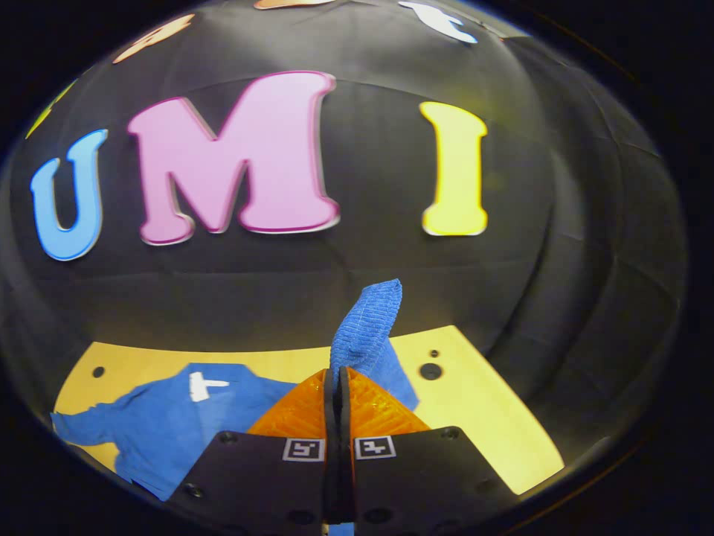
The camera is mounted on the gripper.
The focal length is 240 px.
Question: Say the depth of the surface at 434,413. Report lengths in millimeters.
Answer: The depth is 343 millimeters.

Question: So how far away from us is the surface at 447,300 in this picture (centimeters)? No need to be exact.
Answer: Approximately 55 centimeters.

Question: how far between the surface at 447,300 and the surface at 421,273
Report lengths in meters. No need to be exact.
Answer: The distance is about 0.13 meters.

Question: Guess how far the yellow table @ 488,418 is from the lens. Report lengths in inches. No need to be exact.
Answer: Estimated at 12 inches.

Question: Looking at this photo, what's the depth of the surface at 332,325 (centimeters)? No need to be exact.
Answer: About 51 centimeters from the camera.

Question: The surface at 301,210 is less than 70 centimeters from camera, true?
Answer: yes

